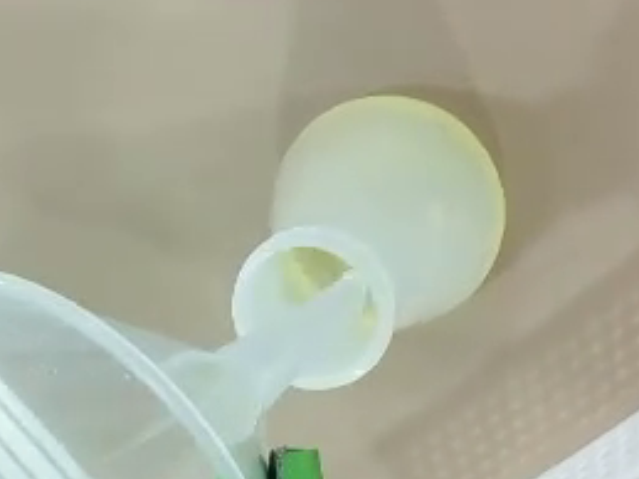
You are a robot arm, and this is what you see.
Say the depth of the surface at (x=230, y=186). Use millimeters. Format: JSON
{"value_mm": 436}
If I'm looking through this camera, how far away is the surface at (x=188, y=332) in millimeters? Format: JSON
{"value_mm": 462}
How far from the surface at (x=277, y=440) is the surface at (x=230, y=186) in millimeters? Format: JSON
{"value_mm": 136}
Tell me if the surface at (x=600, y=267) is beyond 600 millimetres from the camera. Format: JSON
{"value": false}
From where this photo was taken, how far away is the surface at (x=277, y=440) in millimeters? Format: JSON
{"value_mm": 463}
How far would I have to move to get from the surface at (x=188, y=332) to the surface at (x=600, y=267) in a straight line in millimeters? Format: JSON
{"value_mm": 211}
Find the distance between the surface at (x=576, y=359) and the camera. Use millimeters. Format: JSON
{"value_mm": 412}
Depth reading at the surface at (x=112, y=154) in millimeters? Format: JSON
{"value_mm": 448}
